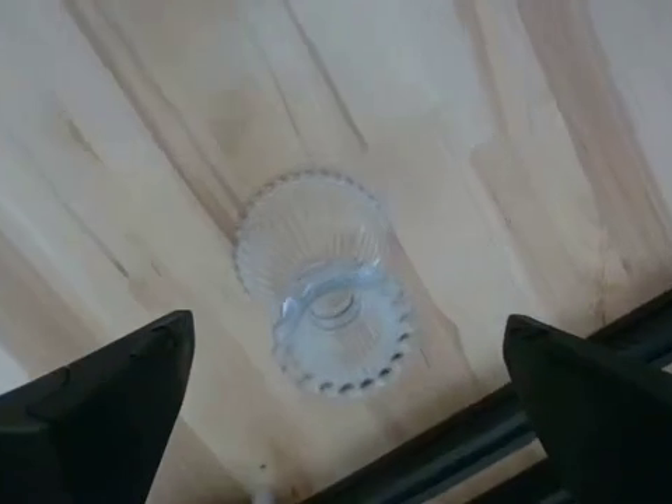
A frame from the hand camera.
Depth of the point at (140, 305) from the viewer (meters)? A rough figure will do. 0.19 m
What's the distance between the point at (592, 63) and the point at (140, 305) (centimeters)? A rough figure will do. 21 cm
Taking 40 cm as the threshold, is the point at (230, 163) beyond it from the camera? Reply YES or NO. NO
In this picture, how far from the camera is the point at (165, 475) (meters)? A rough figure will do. 0.21 m
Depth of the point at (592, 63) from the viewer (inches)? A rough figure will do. 8 in
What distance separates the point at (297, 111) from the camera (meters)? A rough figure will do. 0.18 m
